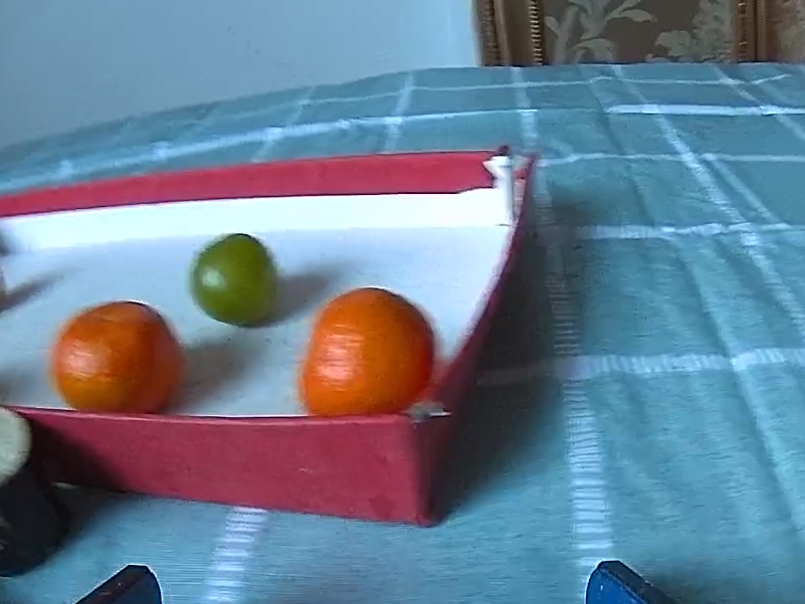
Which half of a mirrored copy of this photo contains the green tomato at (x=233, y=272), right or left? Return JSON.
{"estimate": "right"}
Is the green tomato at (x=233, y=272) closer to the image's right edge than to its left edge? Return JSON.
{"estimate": "no"}
